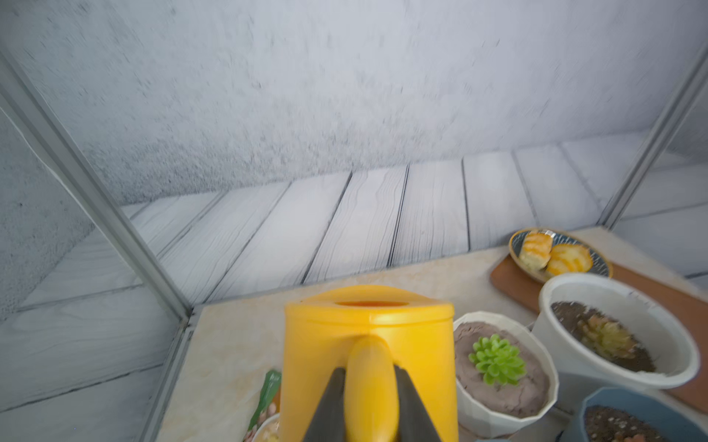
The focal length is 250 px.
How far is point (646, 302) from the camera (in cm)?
35.8
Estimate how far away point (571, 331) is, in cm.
37.7
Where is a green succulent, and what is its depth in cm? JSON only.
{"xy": [495, 358], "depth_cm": 32.8}
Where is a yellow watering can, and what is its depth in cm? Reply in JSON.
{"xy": [367, 387], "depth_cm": 6.0}
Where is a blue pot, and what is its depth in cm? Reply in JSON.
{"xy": [642, 404], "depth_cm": 28.8}
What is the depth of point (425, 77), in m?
0.44
